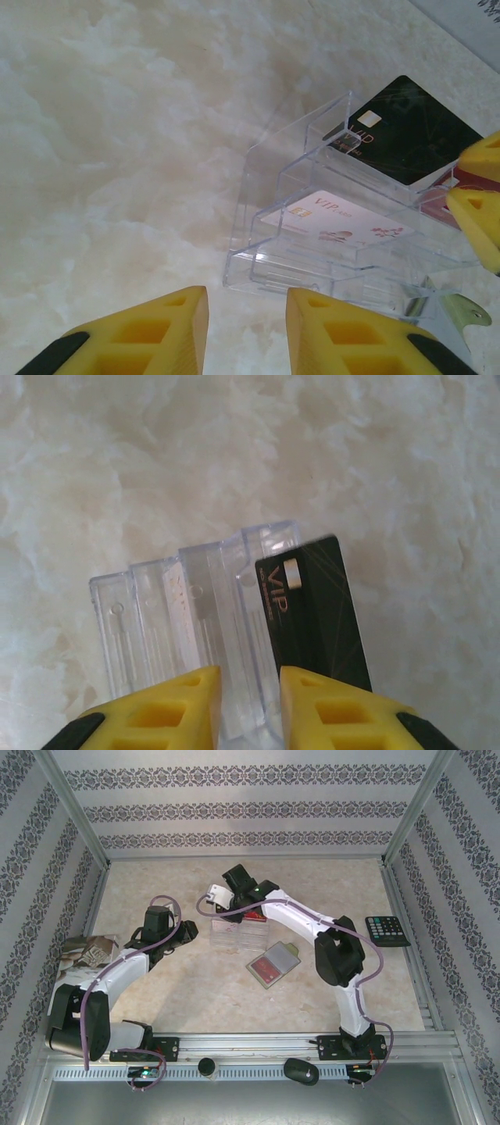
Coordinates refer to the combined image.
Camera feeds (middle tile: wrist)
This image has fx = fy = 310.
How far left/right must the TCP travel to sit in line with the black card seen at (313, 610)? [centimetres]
From here, 2.4cm right.
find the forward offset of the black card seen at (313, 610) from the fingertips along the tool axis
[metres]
Approximately 0.032m.
